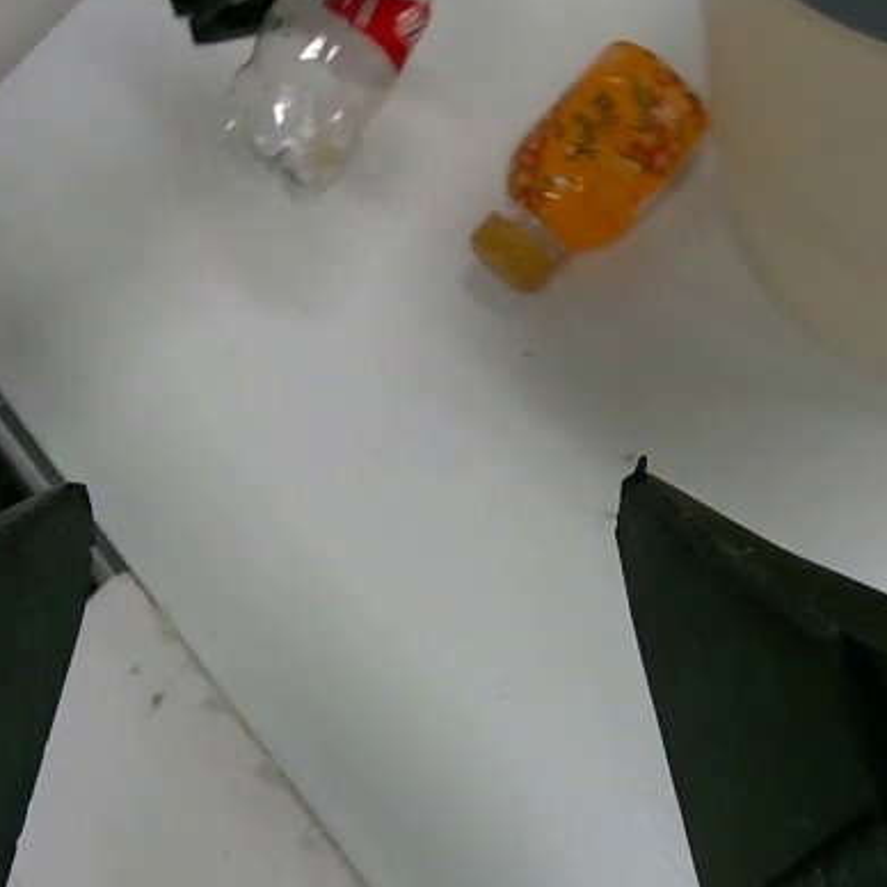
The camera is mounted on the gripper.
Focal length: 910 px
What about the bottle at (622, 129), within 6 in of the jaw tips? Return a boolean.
false
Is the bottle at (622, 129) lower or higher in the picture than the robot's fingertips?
higher
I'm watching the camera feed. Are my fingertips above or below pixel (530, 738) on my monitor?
above
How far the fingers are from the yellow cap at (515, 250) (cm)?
28.7
